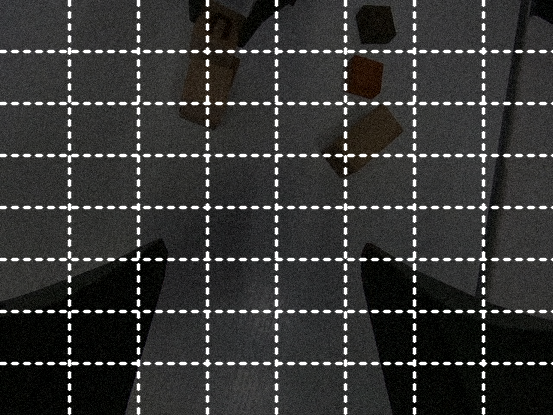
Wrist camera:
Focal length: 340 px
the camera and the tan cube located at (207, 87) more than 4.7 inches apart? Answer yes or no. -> Yes.
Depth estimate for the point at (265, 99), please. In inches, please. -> 11.2 inches.
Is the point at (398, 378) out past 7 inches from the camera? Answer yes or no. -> No.
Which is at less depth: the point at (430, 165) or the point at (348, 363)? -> The point at (348, 363).
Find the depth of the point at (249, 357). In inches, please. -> 10.1 inches.
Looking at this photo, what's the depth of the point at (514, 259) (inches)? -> 13.0 inches.
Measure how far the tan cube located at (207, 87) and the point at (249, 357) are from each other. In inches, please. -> 7.8 inches.
